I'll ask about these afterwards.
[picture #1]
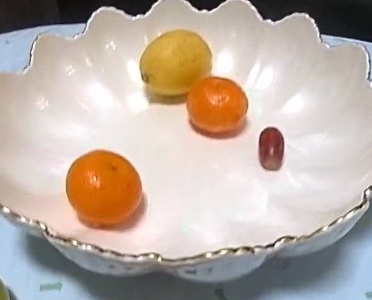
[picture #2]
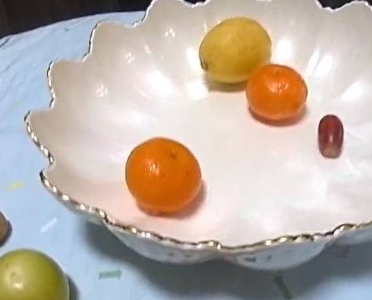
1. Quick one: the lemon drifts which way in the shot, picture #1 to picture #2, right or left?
right
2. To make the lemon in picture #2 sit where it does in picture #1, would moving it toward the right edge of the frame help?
no
